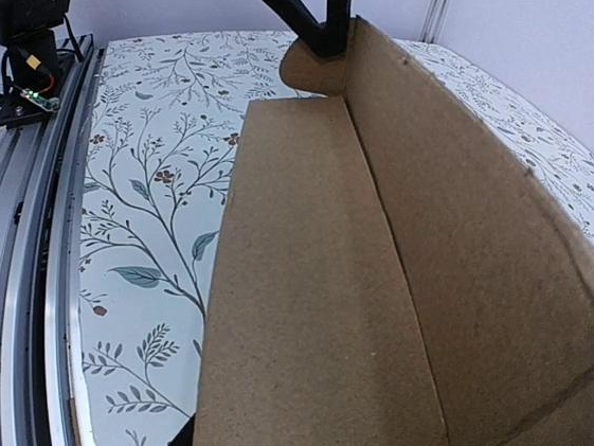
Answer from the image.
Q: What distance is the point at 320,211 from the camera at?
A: Around 0.109 metres
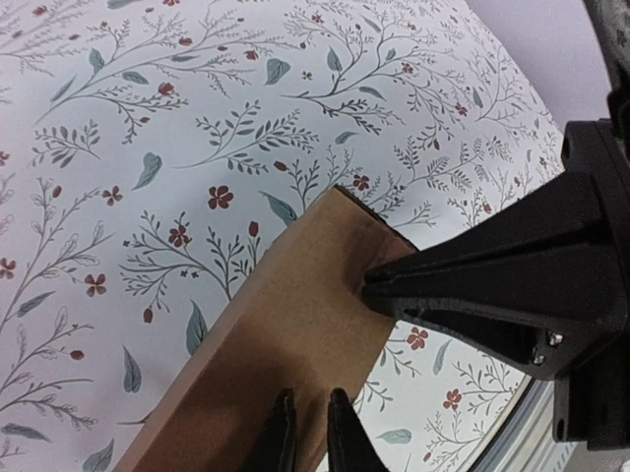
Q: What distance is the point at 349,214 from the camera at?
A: Around 0.126 metres
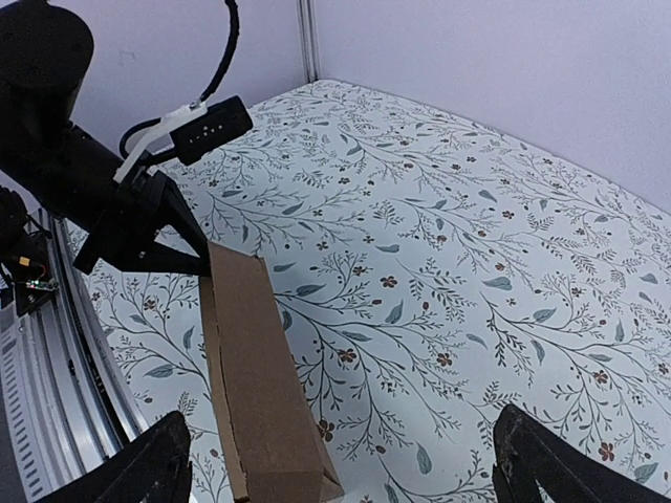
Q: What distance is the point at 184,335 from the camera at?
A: Around 0.340 metres
